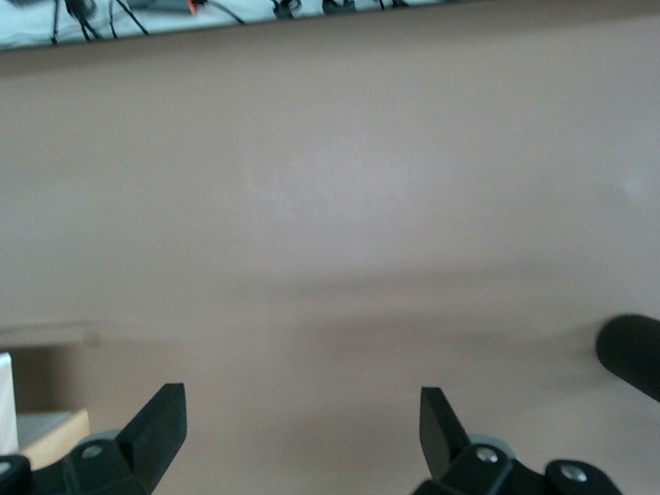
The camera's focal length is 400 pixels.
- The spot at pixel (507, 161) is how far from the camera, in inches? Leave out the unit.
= 22.0
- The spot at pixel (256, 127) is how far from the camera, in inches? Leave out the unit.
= 22.9
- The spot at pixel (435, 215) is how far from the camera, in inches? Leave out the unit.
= 22.5
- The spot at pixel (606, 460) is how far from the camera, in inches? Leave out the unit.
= 22.9
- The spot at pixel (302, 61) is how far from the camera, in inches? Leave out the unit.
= 22.3
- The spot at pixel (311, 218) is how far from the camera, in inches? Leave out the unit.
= 23.1
